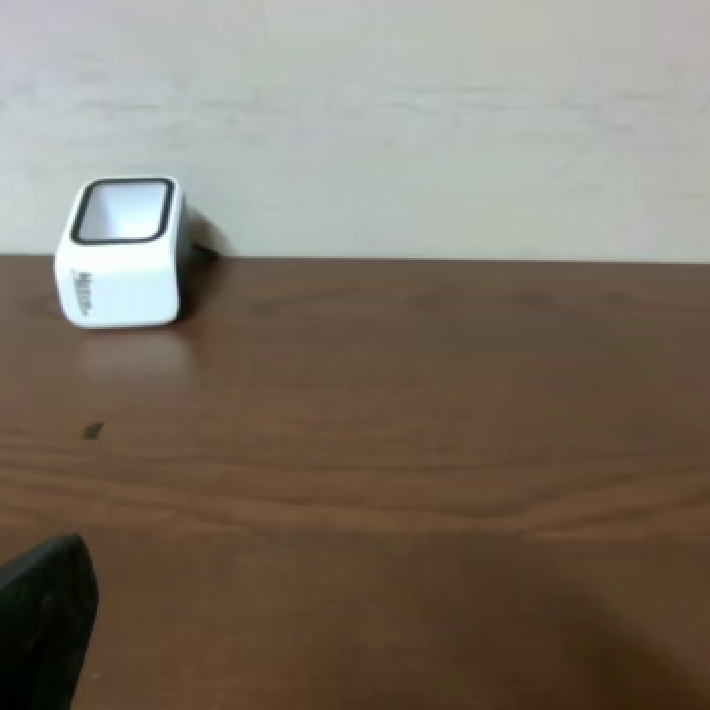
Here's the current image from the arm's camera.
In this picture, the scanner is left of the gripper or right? Left
